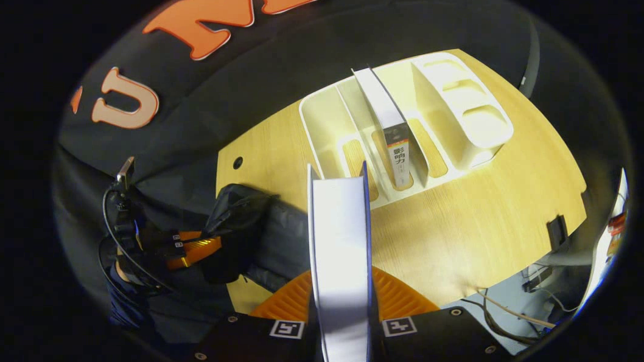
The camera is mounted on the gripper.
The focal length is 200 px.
[INFO] depth order the schoolbag at (x=268, y=233) vs the tabletop at (x=493, y=208) - farther: schoolbag
[INFO] depth order the blue-cover book at (x=340, y=257) vs the bookshelf at (x=408, y=111) - farther: bookshelf
[INFO] depth order the spot at pixel (x=212, y=66) vs the spot at pixel (x=199, y=143) - farther: spot at pixel (x=199, y=143)
